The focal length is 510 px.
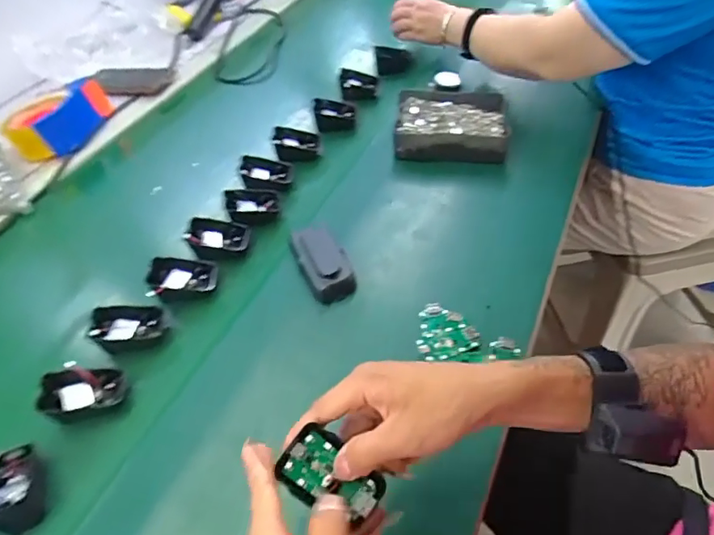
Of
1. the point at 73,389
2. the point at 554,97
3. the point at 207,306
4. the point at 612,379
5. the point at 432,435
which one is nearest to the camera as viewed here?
the point at 432,435

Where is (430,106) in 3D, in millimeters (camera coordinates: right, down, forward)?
(113, -246, 763)

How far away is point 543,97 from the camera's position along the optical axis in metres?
0.72

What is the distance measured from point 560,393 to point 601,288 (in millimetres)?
808

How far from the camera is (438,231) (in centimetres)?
64.6

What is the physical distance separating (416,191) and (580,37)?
1.174 feet

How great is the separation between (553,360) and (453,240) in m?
0.33

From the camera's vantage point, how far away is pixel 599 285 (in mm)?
1046

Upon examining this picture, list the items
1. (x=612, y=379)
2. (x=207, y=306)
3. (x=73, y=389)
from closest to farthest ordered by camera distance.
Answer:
(x=612, y=379) → (x=73, y=389) → (x=207, y=306)

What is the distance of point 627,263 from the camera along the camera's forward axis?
91.1 cm

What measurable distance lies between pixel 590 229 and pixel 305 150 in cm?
51.1

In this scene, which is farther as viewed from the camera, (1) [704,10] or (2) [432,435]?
(1) [704,10]

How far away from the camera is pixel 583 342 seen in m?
1.11

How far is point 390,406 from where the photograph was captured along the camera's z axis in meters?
0.33

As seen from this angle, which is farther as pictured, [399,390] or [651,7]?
[651,7]

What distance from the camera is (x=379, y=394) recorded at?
1.108 ft

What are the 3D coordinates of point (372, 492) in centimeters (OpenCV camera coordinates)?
(1.1, 15.1, 33.9)

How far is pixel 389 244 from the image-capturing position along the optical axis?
619 millimetres

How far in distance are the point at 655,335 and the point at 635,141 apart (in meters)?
0.59

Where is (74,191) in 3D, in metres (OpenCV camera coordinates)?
(-0.427, -0.116, 0.808)

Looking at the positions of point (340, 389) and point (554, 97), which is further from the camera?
point (554, 97)

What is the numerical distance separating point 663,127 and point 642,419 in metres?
0.58

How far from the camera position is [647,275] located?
2.928 ft
